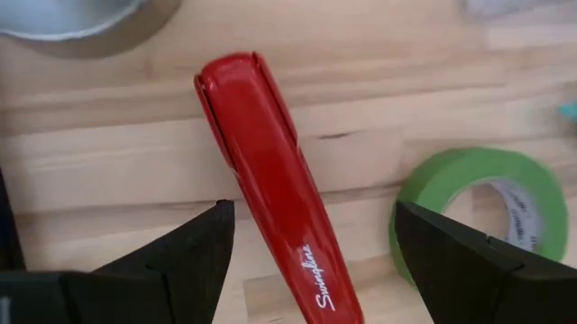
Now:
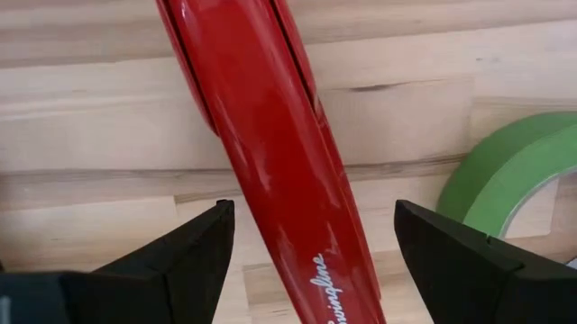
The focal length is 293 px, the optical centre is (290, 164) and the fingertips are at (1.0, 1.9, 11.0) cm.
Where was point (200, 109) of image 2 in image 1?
[223, 152]
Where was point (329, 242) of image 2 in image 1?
[313, 236]
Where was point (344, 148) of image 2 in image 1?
[318, 178]
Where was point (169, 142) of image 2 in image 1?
[183, 181]
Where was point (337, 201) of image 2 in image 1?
[317, 211]
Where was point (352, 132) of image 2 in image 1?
[323, 167]
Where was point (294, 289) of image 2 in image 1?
[292, 273]
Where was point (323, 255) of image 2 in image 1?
[309, 245]
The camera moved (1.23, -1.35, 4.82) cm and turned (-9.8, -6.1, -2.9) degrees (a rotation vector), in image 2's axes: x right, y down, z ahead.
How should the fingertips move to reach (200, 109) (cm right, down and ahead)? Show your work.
Match in image 1: (223, 152)
Lens distortion: small
Without the rotation = (223, 152) rotated by (9.8, 6.1, 2.9) degrees = (256, 99)
Shift in x = 256 - 200 = 56 px
Pixels from centre = 256 - 290 = -34 px
Depth = (focal length * move right - pixels from centre * move ahead) / shift = (293 * 1.23 - (-34) * 4.82) / 56 = (360.39 - (-163.88)) / 56 = 524.27 / 56 = 9.4 cm
Right of the camera = (x - centre x) * depth / focal length = (200 - 290) * 9.4 / 293 = -2.9 cm
Down from the camera = (y - centre y) * depth / focal length = (109 - 164) * 9.4 / 293 = -1.8 cm
Offset = (right, down, depth) - fingertips = (-2.9, -1.8, 9.4) - (1.0, 1.9, 11.0) = (-3.9, -3.7, -1.6) cm
Would closing now pinch that exact spot? no
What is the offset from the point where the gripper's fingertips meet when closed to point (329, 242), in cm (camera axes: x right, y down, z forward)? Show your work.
Match in image 1: (313, 236)
Lens distortion: small
Without the rotation = (313, 236) rotated by (9.8, 6.1, 2.9) degrees = (341, 187)
Shift in y = 187 - 242 = -55 px
Pixels from centre = 187 - 164 = 23 px
Depth = (focal length * move down - pixels from centre * move ahead) / shift = (293 * (-1.35) - 23 * 4.82) / (-55) = (-395.55 - 110.86) / (-55) = -506.41 / (-55) = 9.2 cm
Right of the camera = (x - centre x) * depth / focal length = (329 - 290) * 9.2 / 293 = 1.2 cm
Down from the camera = (y - centre y) * depth / focal length = (242 - 164) * 9.2 / 293 = 2.4 cm
Offset = (right, down, depth) - fingertips = (1.2, 2.4, 9.2) - (1.0, 1.9, 11.0) = (0.2, 0.5, -1.8) cm
Would closing now pinch that exact spot? yes
